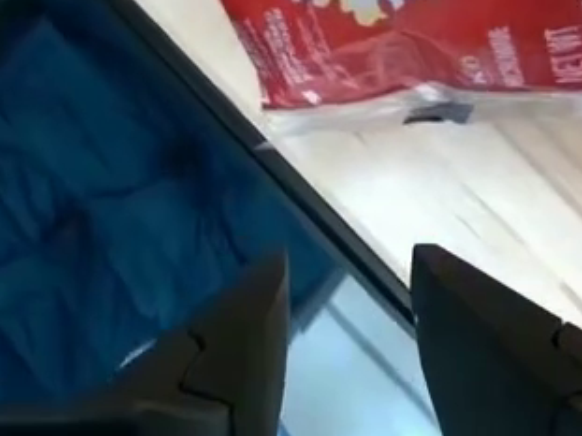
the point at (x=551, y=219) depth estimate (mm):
138
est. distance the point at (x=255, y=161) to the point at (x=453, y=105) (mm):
104
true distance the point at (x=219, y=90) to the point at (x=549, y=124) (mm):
108
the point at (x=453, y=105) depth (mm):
112
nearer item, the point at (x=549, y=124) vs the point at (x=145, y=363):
point at (x=145, y=363)
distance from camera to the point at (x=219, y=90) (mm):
196
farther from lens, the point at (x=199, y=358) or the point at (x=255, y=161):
point at (x=255, y=161)
